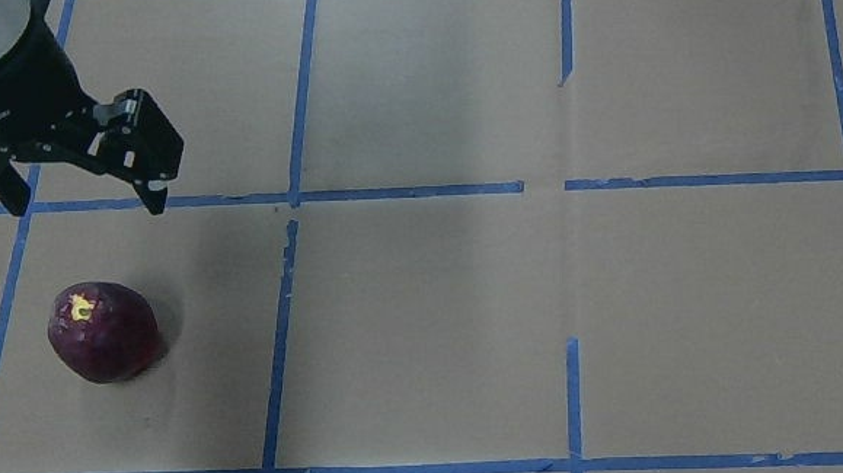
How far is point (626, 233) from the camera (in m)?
0.864
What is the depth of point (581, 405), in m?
0.802
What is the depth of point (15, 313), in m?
0.865
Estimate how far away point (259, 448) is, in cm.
80.5
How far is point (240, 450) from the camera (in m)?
0.805
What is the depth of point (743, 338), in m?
0.824
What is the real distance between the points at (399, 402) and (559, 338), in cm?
13.8
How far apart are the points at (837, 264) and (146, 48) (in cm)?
66.6
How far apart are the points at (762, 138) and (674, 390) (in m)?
0.241
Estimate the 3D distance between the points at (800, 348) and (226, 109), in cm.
55.3
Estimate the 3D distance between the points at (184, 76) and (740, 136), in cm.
51.7
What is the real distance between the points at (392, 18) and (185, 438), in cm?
41.9
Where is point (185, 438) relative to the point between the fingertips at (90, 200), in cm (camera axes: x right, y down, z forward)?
1.6, 18.9, 13.1
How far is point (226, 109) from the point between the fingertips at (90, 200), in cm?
27.6
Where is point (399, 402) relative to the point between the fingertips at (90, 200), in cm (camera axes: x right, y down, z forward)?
18.5, 16.2, 13.9
